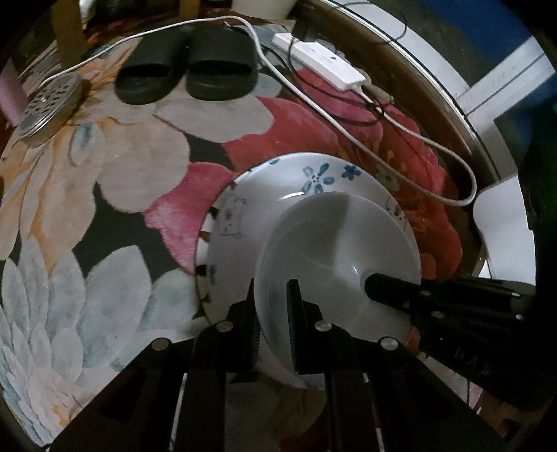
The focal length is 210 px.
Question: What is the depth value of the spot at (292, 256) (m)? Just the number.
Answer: 0.134

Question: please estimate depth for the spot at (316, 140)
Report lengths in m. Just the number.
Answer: 0.246

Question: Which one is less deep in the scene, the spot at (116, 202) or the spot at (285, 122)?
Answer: spot at (116, 202)

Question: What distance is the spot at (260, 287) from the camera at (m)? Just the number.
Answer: 0.095

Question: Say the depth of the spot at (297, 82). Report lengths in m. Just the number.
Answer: 0.274

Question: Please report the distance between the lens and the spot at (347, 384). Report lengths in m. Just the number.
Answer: 0.049

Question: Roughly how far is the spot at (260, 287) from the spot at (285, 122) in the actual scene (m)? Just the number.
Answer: 0.219

